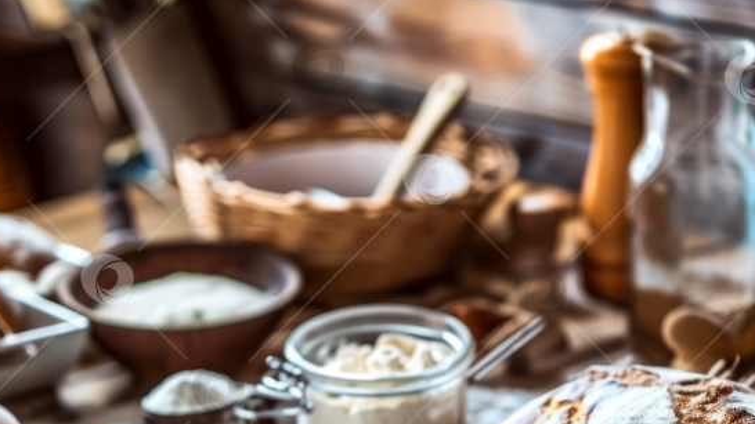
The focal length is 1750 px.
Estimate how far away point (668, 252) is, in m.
1.111
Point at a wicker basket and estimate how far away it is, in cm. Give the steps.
Location: (349, 223)
Edge pixels: (183, 198), (479, 212)
Span in pixels = √((479 − 183)² + (212 − 198)²) = 296 px
True span ≈ 19.9 cm
Distance = focal length × true span ÷ span in pixels = 1750 × 19.9 ÷ 296 = 117.7 cm
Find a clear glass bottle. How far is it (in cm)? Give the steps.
Location: (698, 198)
Edge pixels: (668, 352), (696, 43)
Span in pixels = √((696 − 668)² + (352 − 43)²) = 310 px
True span ≈ 19.4 cm
Distance = focal length × true span ÷ span in pixels = 1750 × 19.4 ÷ 310 = 109.5 cm
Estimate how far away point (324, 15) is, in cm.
148.6
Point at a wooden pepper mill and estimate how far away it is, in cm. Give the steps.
Location: (610, 159)
Edge pixels: (604, 297), (616, 32)
Span in pixels = √((616 − 604)² + (297 − 32)²) = 265 px
True span ≈ 17.8 cm
Distance = focal length × true span ÷ span in pixels = 1750 × 17.8 ÷ 265 = 117.5 cm
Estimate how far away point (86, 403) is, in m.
1.106
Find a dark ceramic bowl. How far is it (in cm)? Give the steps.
Location: (185, 341)
Edge pixels: (91, 325), (299, 289)
Span in pixels = √((299 − 91)² + (325 − 289)²) = 211 px
True span ≈ 13.2 cm
Distance = focal length × true span ÷ span in pixels = 1750 × 13.2 ÷ 211 = 109.5 cm
